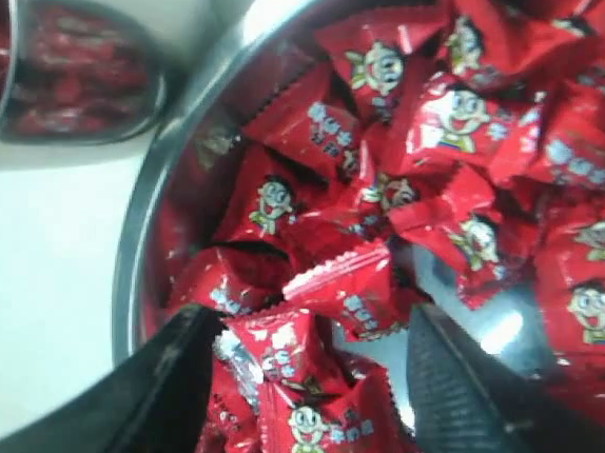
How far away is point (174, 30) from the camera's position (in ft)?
0.419

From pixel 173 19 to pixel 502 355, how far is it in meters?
0.123

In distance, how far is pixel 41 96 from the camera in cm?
10.1

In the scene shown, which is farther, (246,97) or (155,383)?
(246,97)

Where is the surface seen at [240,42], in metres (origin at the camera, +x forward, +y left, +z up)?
(0.117, 0.014, 0.042)

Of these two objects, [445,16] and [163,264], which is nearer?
[445,16]

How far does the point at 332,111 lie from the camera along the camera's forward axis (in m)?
0.132

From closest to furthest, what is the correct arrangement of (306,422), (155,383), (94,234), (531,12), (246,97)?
(155,383), (531,12), (246,97), (306,422), (94,234)

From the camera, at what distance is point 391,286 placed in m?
0.136

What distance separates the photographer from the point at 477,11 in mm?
100

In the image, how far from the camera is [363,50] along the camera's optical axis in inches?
4.63

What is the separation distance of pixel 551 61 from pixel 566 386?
3.30 inches

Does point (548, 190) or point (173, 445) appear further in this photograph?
point (548, 190)

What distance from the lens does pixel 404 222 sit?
0.410 feet

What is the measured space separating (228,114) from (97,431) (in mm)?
82

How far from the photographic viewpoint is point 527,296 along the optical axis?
138mm

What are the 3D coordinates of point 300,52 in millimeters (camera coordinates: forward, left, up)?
(122, 0, 42)

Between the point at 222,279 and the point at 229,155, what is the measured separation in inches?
1.37

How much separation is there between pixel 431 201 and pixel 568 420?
2.47 inches

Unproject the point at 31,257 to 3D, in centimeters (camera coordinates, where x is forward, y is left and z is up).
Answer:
(21.9, 11.2, -1.3)

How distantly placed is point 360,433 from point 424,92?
0.096 metres

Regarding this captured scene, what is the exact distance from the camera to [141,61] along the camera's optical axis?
0.398 ft

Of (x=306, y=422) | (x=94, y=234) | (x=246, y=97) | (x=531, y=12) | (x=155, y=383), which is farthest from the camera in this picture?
(x=94, y=234)
